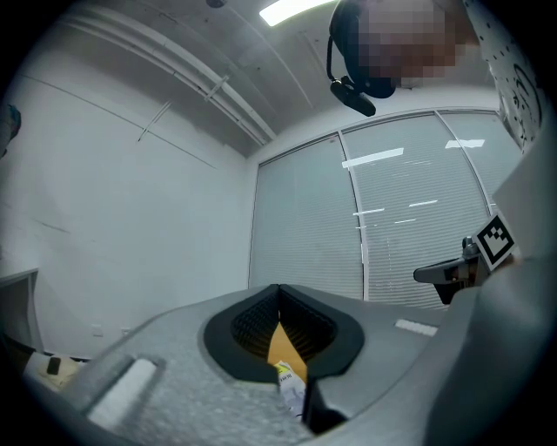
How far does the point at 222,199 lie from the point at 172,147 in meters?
0.828

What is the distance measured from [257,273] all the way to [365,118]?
2022 mm

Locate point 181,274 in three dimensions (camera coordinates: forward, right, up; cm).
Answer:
(100.9, -88.0, -49.3)

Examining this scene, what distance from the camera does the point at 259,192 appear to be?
1629 millimetres

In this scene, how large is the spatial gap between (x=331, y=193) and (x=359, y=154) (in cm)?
47.5

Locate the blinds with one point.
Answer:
(418,217)

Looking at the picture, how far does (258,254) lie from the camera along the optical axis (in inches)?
53.65

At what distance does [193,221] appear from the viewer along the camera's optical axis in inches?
47.44

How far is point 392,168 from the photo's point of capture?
0.819m

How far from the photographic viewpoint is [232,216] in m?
1.615

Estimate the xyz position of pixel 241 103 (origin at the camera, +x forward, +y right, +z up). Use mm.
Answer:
(1213, -417, 1406)

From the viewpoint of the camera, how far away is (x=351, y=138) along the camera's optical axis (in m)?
1.096

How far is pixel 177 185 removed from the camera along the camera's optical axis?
1.107 m

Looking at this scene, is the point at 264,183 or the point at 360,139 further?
the point at 264,183

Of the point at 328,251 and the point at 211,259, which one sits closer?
the point at 328,251

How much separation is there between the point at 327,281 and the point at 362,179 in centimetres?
87.3

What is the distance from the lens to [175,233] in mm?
1040

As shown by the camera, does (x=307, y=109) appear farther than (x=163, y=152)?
Yes
